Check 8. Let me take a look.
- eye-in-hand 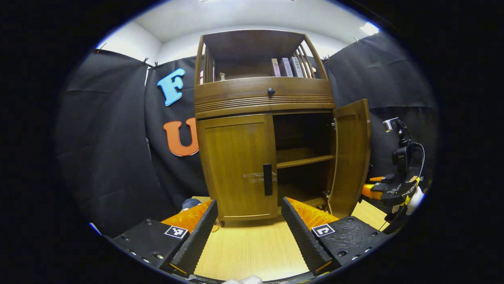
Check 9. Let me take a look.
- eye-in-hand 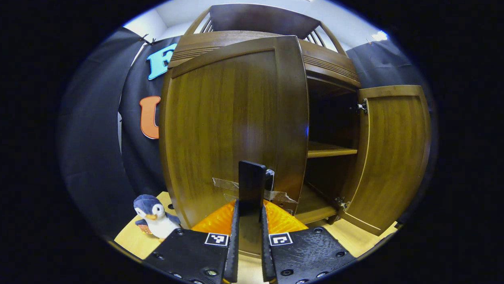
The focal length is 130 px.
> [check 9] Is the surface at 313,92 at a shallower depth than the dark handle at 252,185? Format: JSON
{"value": false}
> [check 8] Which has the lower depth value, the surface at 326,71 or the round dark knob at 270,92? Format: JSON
{"value": "round dark knob at 270,92"}
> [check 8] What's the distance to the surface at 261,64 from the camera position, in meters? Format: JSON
{"value_m": 0.756}
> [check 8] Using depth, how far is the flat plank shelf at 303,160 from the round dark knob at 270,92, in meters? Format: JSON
{"value_m": 0.321}
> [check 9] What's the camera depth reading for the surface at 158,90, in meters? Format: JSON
{"value_m": 0.577}
